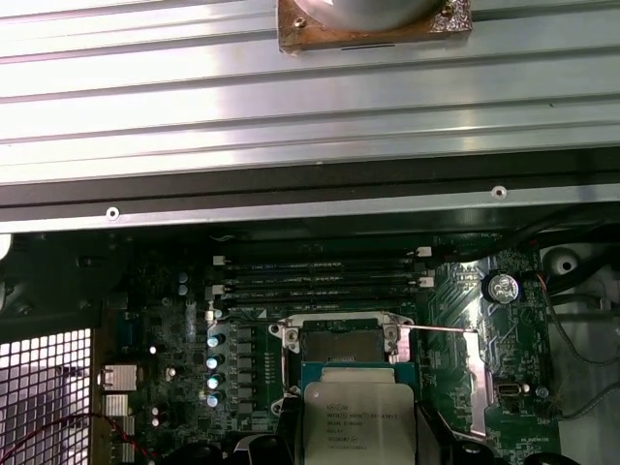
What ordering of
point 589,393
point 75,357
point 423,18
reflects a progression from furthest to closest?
1. point 423,18
2. point 589,393
3. point 75,357

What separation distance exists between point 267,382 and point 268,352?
0.069ft

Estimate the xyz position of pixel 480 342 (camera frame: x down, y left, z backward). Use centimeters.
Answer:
(7.4, -12.0, -26.7)

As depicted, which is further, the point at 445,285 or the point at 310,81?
the point at 310,81

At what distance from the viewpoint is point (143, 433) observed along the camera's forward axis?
0.268 meters

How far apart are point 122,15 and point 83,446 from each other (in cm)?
35.2

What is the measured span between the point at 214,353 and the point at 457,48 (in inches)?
12.09

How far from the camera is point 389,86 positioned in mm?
313

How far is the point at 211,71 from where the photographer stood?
0.329 metres

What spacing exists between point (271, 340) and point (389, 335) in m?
0.084

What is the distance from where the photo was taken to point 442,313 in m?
0.269

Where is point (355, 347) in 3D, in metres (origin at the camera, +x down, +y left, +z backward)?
(0.077, -0.031, -0.269)

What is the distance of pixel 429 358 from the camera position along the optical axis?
0.874 ft

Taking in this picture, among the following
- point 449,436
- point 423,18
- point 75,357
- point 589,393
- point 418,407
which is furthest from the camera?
point 423,18

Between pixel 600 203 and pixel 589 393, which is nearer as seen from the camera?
pixel 600 203

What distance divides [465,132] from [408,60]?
3.00 inches

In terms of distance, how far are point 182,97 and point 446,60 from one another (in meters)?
0.223

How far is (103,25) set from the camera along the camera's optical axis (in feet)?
1.135

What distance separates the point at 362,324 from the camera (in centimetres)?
27.1

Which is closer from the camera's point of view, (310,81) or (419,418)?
(419,418)

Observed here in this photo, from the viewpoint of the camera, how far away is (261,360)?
0.901 feet

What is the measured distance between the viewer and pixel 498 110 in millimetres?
303

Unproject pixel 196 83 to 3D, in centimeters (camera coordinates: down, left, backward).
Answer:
(-13.3, 9.9, -32.9)
